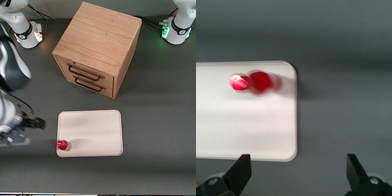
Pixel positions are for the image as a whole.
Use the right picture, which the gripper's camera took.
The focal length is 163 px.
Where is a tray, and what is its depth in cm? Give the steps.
Location: (221, 122)
Edges: (233, 62), (233, 159)
Size in the image = 159 − 62 = 97 px
Real size ≈ 27.0 cm
Distance from the camera = focal length × real size ÷ size in the image = 163 × 27.0 ÷ 97 = 45.4 cm
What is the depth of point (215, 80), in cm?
44.4
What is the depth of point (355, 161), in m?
0.12
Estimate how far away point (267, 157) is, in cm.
45.1
